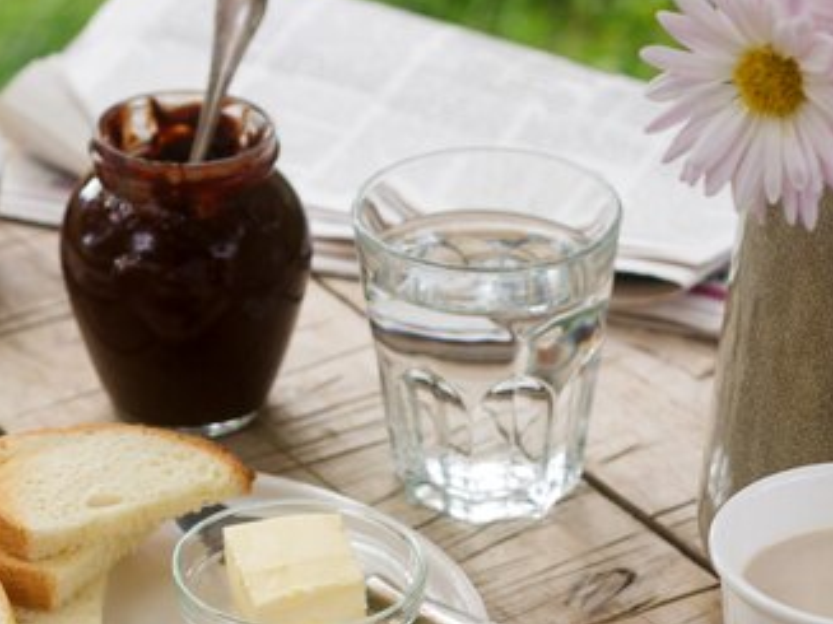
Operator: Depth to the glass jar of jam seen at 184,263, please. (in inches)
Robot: 44 inches.
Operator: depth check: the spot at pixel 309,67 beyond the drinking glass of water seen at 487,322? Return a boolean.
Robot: True
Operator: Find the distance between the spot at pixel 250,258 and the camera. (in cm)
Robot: 112 centimetres.
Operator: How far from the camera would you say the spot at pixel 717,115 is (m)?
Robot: 0.87 metres.
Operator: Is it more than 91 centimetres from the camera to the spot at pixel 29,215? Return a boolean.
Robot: True
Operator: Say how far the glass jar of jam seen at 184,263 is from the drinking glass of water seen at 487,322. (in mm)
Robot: 103 millimetres.
